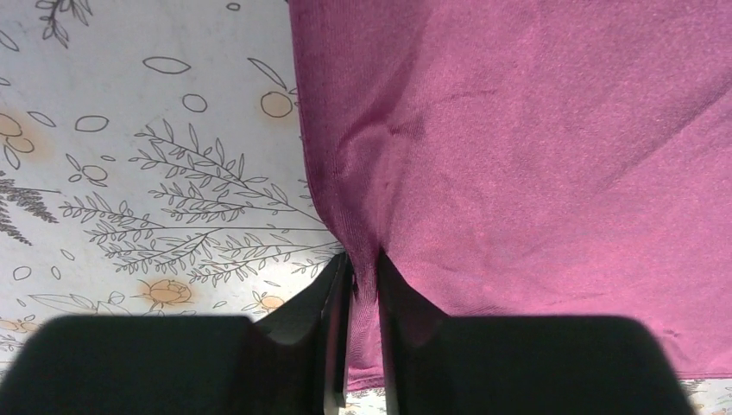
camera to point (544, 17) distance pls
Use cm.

8.9 centimetres.

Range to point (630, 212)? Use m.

0.134 metres.

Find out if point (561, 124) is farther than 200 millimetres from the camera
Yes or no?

No.

